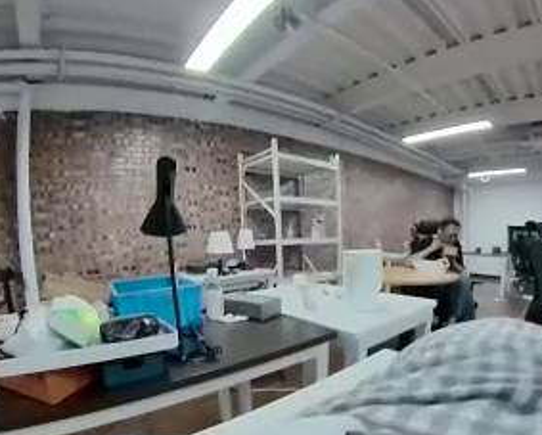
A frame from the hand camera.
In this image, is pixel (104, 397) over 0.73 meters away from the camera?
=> no
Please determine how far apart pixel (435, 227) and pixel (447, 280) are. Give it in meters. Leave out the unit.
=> 1.00
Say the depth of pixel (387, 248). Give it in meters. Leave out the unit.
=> 5.03
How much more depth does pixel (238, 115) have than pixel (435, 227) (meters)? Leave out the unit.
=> 0.68
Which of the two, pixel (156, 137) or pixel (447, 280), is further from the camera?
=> pixel (156, 137)
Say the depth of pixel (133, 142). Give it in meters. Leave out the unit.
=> 2.73
